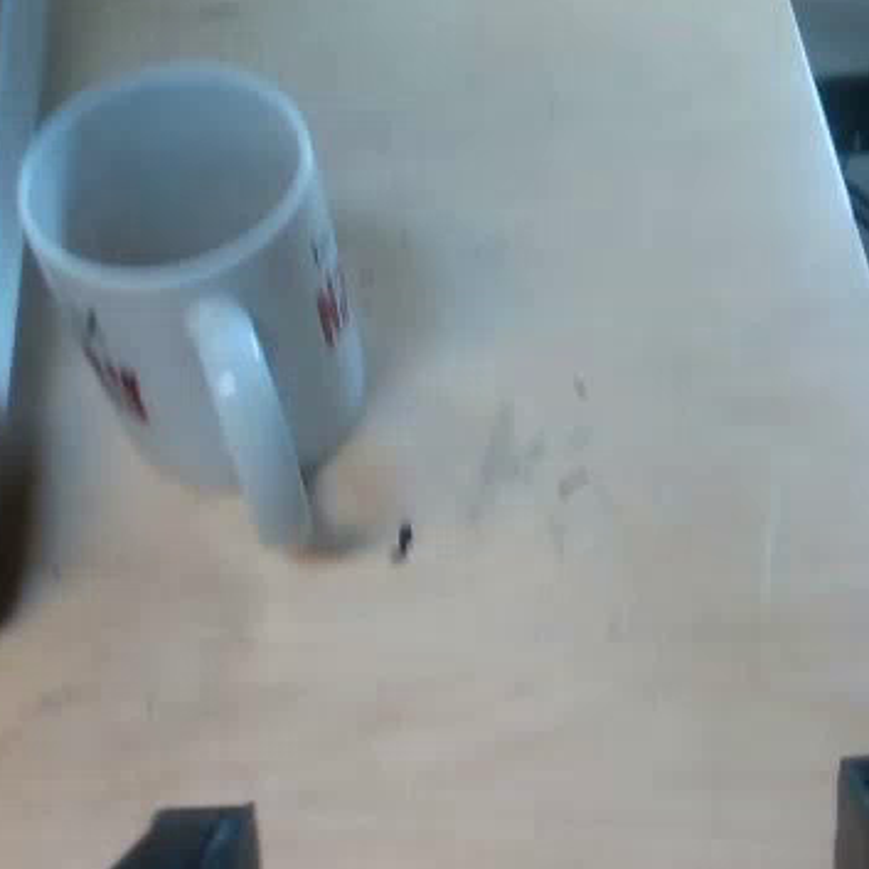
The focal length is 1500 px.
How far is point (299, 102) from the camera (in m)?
0.572
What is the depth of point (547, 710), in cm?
42.8
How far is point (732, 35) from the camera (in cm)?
57.6
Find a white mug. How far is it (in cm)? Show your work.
Location: (176, 215)
Endpoints: (83, 342), (341, 277)
Span in pixels = √((341 - 83)² + (342 - 277)²) = 266 px
True span ≈ 7.5 cm
Distance = focal length · true span / span in pixels = 1500 · 7.5 / 266 = 42.3 cm
